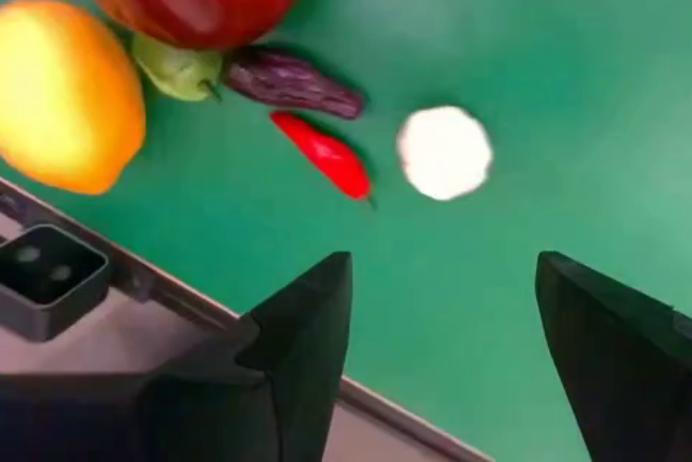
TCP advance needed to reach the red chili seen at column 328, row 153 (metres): 0.100
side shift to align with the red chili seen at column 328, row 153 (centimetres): left 4.6
